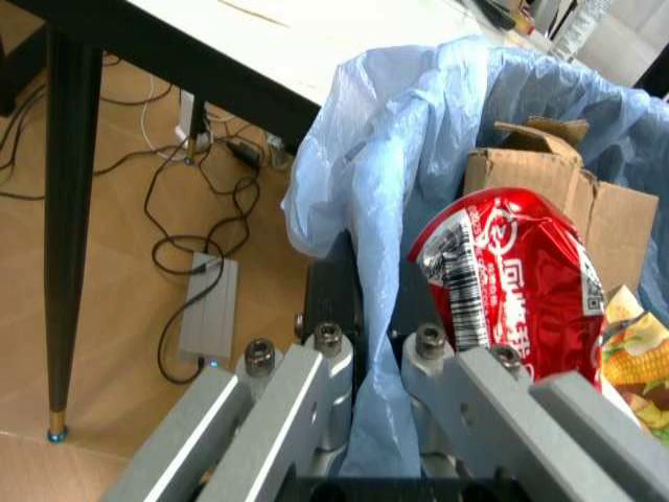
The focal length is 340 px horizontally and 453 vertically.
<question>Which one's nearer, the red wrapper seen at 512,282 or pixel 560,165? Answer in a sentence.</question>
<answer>Pretty sure it's the red wrapper seen at 512,282.</answer>
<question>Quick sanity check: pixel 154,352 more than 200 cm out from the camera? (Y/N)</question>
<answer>N</answer>
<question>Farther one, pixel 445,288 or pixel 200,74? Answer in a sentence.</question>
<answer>Pixel 200,74 lies farther out.</answer>
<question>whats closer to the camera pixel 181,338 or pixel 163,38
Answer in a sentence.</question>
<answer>Pixel 163,38 is closer.</answer>
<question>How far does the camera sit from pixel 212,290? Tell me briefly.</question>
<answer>Close to 94.6 cm.</answer>
